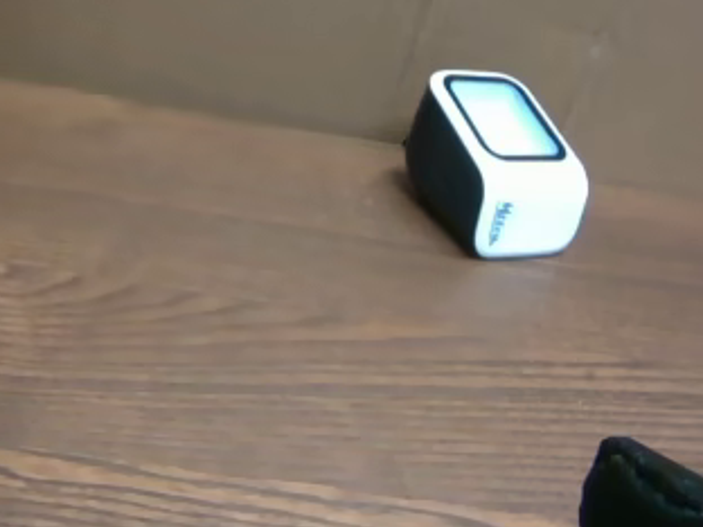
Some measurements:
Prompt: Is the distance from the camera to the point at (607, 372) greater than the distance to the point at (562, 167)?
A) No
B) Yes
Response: A

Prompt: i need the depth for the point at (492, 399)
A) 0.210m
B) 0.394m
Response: B

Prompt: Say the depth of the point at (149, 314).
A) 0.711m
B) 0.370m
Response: B

